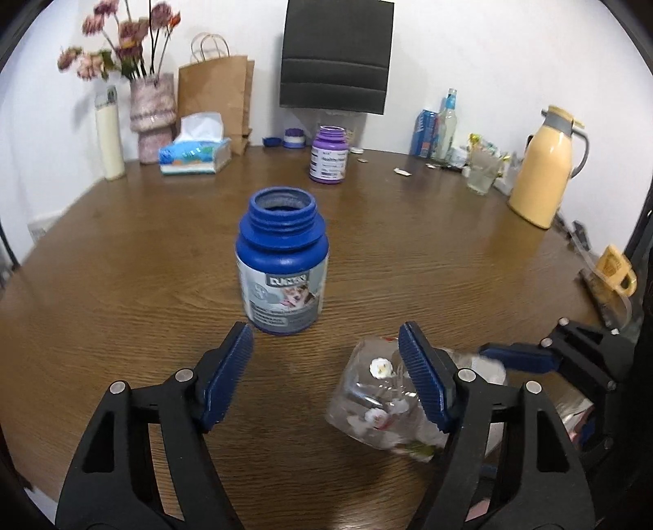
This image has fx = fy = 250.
### If this scene were split into depth-ordered layers for compositing, would the layer for the purple bottle at column 329, row 151 sit below the layer for the blue bottle at column 282, row 244?
yes

### A curtain is raised over the photo from its bottom edge. Which of the purple bottle at column 329, row 151 or the blue bottle at column 282, row 244 gets covered first?
the blue bottle

